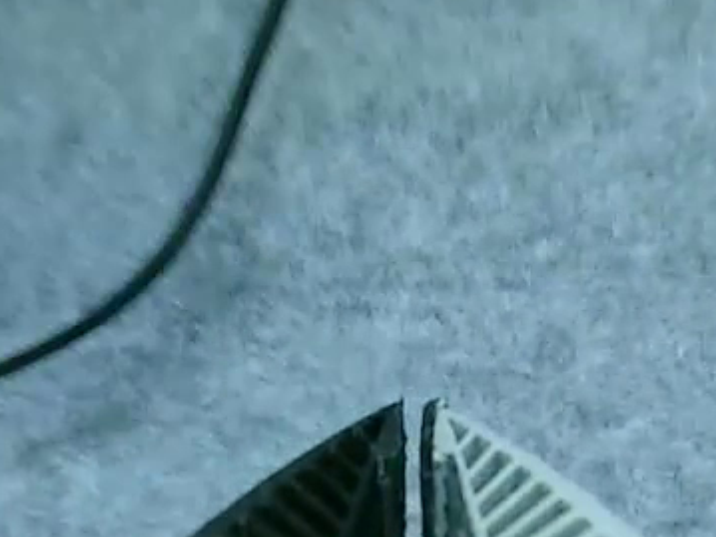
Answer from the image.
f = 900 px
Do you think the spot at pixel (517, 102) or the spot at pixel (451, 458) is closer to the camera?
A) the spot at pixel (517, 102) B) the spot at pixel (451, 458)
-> B
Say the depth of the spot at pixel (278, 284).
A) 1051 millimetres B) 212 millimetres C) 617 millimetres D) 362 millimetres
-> B
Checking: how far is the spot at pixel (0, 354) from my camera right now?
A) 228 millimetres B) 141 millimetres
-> A
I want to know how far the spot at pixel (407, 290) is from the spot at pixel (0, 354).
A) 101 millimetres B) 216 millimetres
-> A
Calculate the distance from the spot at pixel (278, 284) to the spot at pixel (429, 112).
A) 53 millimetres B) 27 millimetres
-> A
